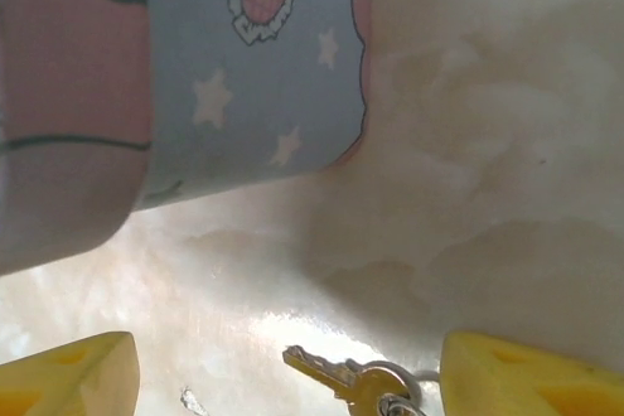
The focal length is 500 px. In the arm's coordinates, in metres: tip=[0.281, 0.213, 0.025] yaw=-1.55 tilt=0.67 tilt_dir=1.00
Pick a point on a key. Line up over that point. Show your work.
Key: at (359, 385)
Spot straight below the gripper: (328, 328)
Offset right in the image ≈ 0.007 m
Offset up in the image ≈ -0.011 m
Image right, in the arm's axes = (cos(yaw), sin(yaw)) = (cos(-1.55), sin(-1.55)) = (0.021, -1.000)
Image up, in the arm's axes = (-sin(yaw), cos(yaw)) = (1.000, 0.021)
Move = offset right × image right + offset up × image up = 0.007 × (0.021, -1.000) + (-0.011) × (1.000, 0.021) = (-0.011, -0.007) m
Target = tip + move = (0.281, 0.213) + (-0.011, -0.007) = (0.270, 0.206) m
Length of the move = √((-0.011)² + (-0.007)²) = 0.013 m
Lined up already (within 0.02 m)? 0.013 < 0.02, so yes
